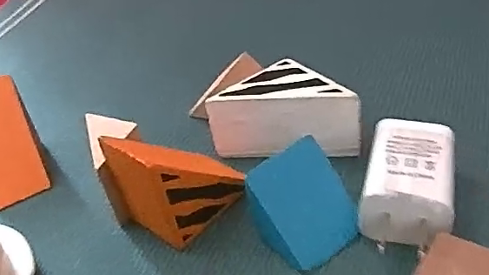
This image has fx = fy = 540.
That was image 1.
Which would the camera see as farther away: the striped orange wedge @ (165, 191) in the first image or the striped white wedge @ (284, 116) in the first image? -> The striped white wedge.
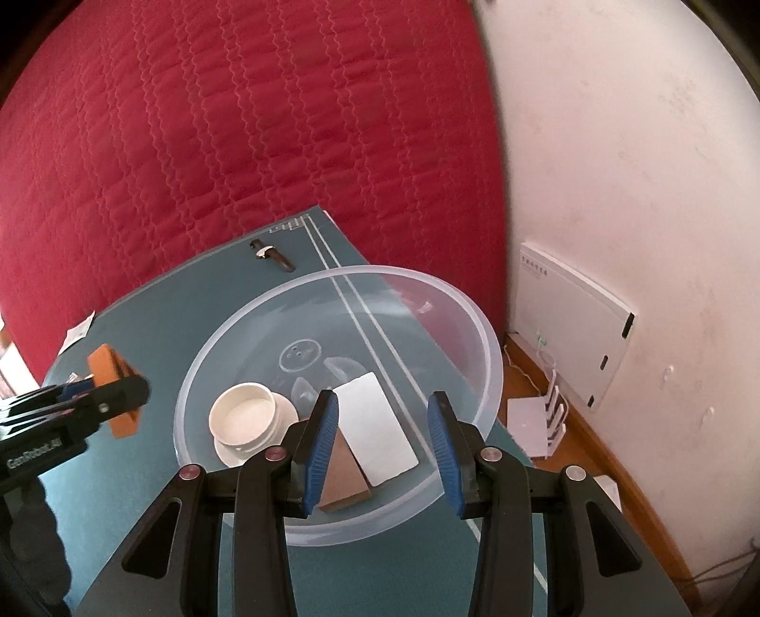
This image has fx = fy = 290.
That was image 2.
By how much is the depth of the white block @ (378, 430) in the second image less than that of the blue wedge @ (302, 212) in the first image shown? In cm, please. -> 3.0 cm.
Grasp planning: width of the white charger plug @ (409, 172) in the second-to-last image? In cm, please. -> 3.0 cm.
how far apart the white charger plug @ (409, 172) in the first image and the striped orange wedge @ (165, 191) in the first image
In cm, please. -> 8.0 cm.
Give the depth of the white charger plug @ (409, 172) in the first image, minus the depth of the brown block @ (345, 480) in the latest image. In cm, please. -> 3.8 cm.
